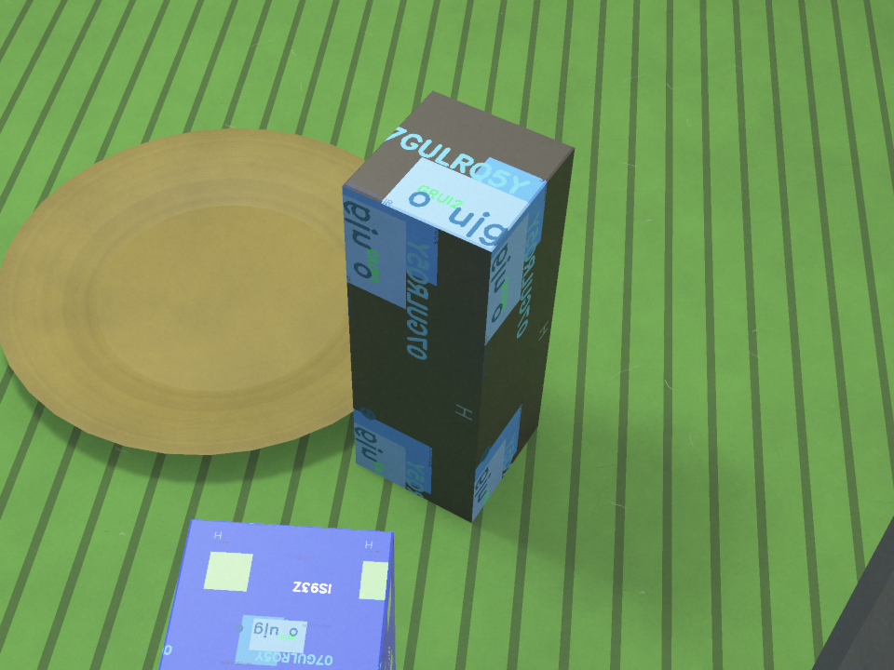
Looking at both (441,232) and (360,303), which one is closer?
(441,232)

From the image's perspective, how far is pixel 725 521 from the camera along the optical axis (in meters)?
0.663

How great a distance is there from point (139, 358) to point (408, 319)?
21.5 cm

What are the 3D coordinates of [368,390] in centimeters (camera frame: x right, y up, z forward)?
(-3.8, -2.7, 62.4)

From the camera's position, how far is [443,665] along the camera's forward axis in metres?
0.608

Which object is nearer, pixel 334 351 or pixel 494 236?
pixel 494 236

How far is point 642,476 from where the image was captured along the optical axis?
2.229ft

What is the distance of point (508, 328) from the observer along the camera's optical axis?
0.571 meters

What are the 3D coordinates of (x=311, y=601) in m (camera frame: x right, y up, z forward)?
(-0.044, -0.086, 0.421)

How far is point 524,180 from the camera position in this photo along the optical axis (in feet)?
1.745

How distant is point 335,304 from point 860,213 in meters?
0.332

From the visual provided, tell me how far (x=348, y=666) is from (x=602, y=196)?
0.468 metres

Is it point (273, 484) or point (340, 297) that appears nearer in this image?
point (273, 484)

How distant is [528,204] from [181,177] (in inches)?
13.45

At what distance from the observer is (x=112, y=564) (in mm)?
638

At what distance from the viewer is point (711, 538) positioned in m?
0.656

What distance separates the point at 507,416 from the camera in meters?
0.632

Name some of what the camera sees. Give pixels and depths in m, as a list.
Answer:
- box (452,297): 0.539 m
